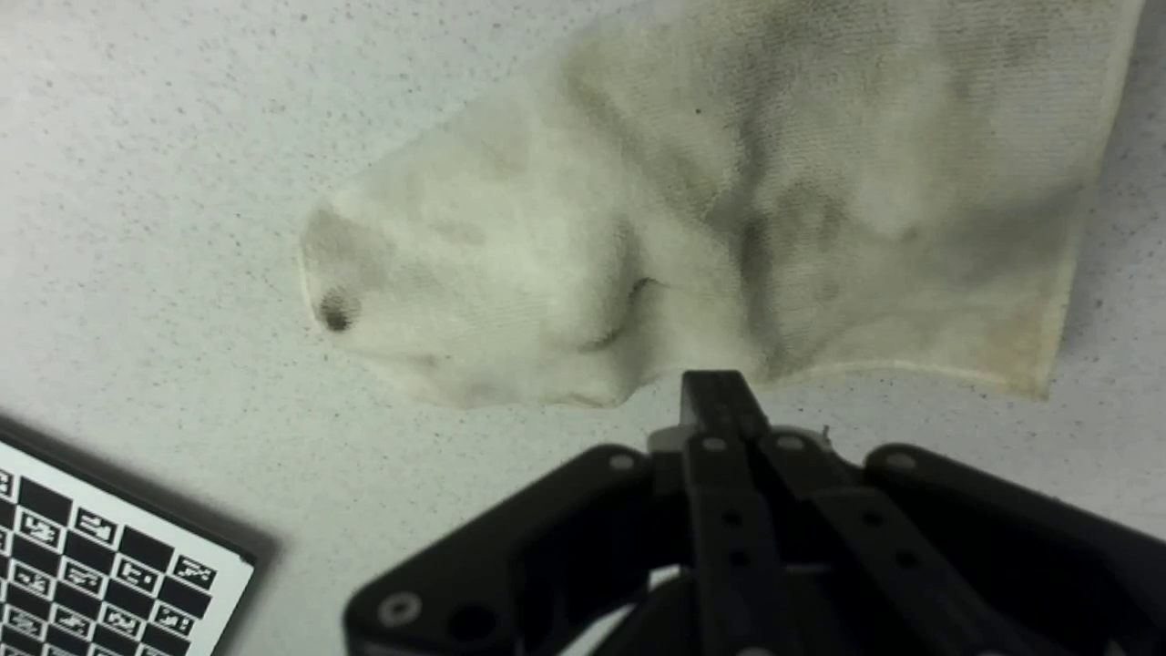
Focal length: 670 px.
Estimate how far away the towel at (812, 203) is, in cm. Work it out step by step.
Real span: about 29.4 cm
Endpoints: (318, 203), (1089, 203)
Span in pixels = 1089 - 318 = 771 px
Distance = focal length * real span / span in pixels = 670 * 29.4 / 771 = 25.5 cm
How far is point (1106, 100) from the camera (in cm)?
22.2
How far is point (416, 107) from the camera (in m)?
0.248
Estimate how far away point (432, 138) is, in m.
0.254
